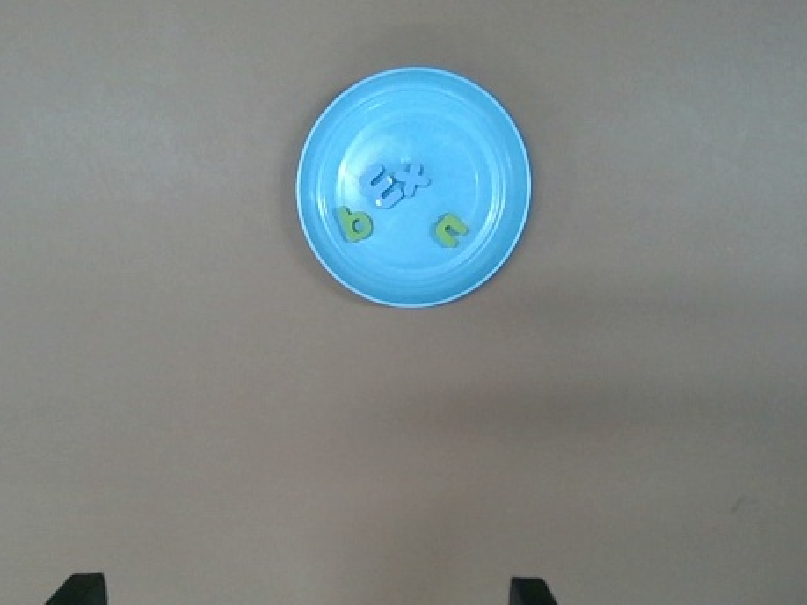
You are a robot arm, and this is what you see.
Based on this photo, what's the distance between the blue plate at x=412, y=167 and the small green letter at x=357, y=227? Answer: around 2.8 inches
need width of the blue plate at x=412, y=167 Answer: around 7.9 inches
